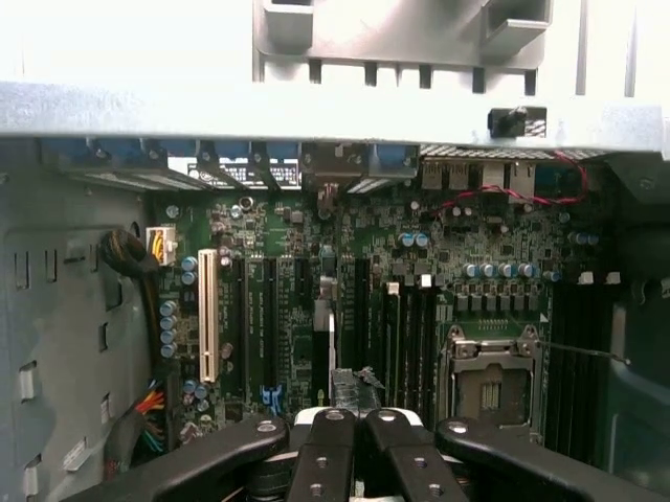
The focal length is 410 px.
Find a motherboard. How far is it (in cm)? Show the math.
Pixel: (415, 282)
Endpoints: (160, 301), (551, 301)
Size in the image = 551 − 160 = 391 px
Actual size ≈ 27.3 cm
Distance = focal length × actual size ÷ size in the image = 410 × 27.3 ÷ 391 = 28.6 cm
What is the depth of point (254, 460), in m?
0.092
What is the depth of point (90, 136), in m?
0.124
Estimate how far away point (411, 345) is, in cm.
28.7
